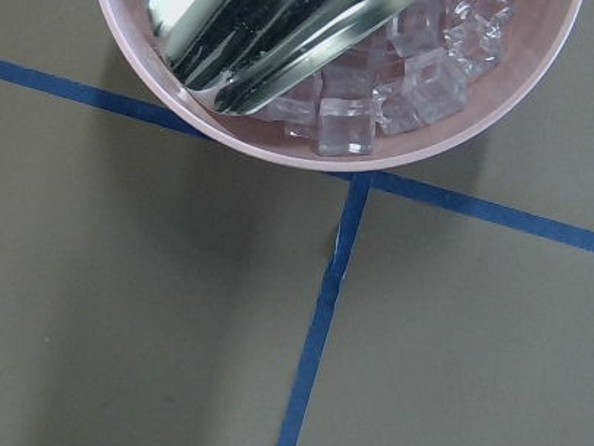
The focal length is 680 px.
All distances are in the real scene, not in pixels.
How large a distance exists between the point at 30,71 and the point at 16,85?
1.1cm

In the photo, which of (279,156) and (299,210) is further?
(299,210)

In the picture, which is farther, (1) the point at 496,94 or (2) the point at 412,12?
(2) the point at 412,12

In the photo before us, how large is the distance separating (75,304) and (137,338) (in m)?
0.04

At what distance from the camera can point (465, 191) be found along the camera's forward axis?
1.178 feet

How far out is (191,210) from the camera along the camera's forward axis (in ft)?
1.16

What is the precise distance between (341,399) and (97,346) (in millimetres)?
128

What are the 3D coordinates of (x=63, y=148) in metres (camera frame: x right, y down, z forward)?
(-0.124, -0.039, 0.352)

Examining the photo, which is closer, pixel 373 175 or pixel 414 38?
pixel 414 38

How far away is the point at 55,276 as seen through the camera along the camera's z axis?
350mm

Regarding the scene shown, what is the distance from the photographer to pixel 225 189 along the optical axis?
13.95 inches

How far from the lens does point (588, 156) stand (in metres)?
0.36

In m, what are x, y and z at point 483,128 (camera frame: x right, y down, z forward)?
(0.071, -0.036, 0.263)

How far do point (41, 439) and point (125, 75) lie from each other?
19.4 cm

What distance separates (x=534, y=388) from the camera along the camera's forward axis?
356 millimetres

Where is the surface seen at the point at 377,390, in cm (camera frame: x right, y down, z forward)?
(4.1, 8.5, 35.3)

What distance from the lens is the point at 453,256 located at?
14.07 inches

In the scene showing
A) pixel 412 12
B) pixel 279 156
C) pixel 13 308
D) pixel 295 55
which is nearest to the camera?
pixel 279 156

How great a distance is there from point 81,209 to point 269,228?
9.9cm

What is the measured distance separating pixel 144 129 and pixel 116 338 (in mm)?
110

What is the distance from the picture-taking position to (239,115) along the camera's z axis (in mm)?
294

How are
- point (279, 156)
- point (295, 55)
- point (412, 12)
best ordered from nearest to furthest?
point (279, 156), point (295, 55), point (412, 12)

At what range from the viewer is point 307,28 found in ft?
0.94
